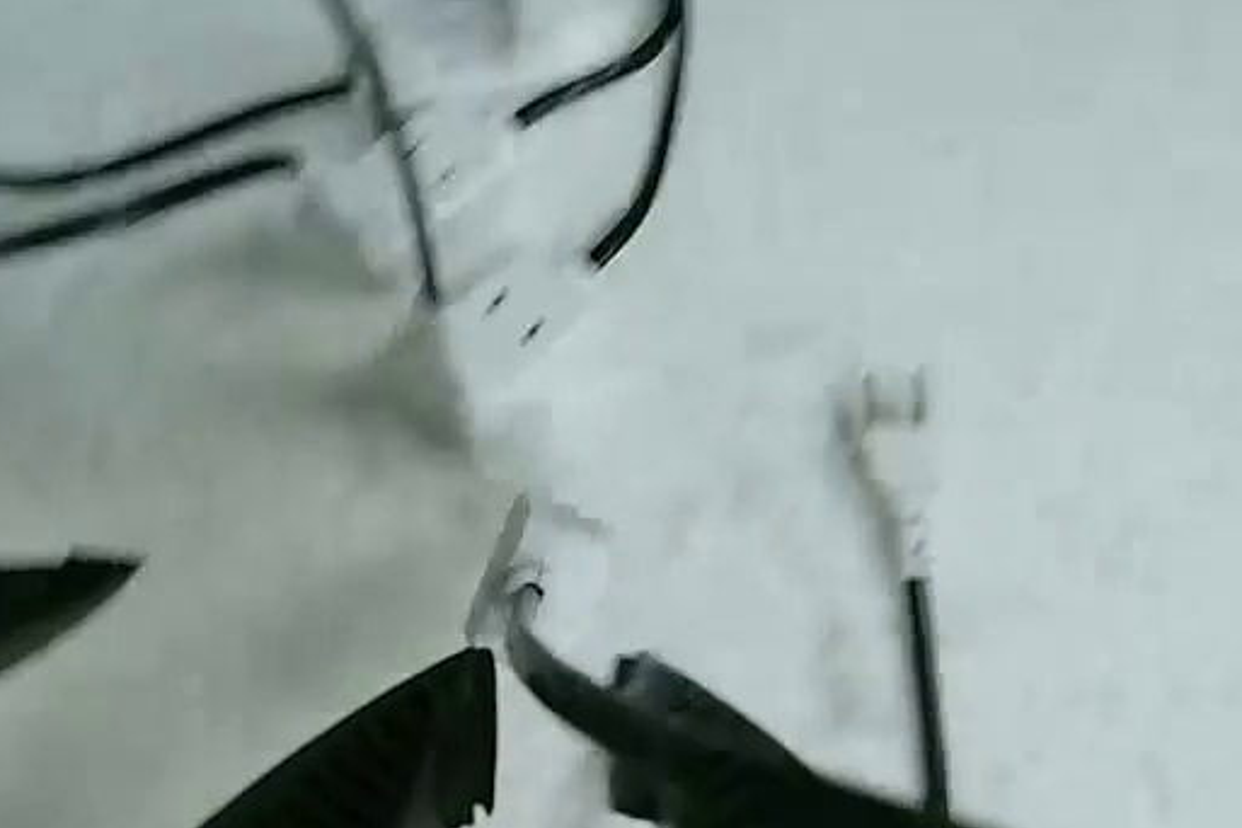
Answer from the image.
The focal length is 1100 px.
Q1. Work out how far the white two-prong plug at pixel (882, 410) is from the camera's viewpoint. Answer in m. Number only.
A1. 0.281

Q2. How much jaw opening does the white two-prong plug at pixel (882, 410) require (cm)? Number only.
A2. 1.8

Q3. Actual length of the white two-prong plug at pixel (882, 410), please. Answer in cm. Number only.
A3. 4.6

